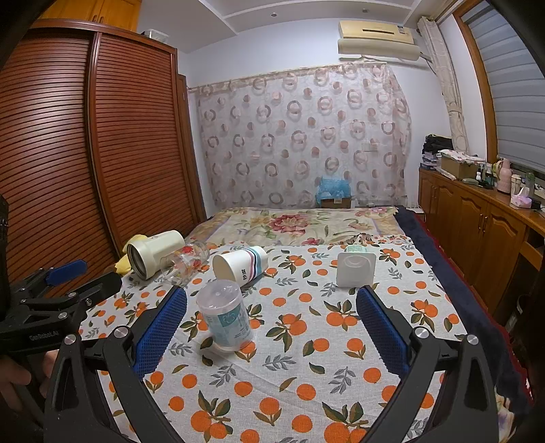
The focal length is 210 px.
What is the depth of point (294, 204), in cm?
229.8
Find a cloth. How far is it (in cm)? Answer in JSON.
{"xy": [254, 226], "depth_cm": 137.3}
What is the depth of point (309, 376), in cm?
19.2
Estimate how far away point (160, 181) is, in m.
1.14
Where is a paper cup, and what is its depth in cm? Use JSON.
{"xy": [241, 266], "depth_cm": 34.1}
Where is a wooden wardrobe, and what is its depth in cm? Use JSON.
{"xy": [99, 165], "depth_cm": 69.0}
